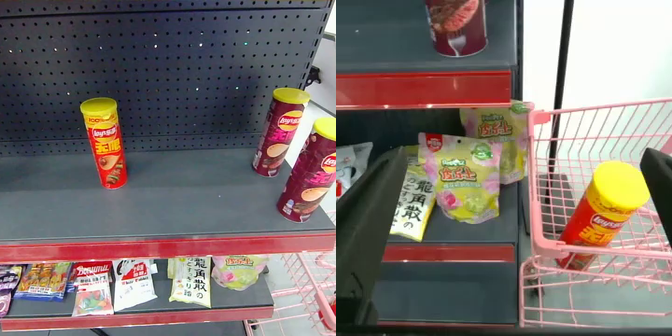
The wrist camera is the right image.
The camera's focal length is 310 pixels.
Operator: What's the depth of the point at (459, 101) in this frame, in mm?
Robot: 358 mm.
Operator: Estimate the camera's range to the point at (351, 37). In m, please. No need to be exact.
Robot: 0.41 m.
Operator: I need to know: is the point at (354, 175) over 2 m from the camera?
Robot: No.
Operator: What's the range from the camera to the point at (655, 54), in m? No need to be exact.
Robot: 2.23 m.
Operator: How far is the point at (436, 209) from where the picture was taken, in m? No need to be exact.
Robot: 0.71 m.
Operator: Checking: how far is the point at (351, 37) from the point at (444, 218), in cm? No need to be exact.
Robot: 42 cm.
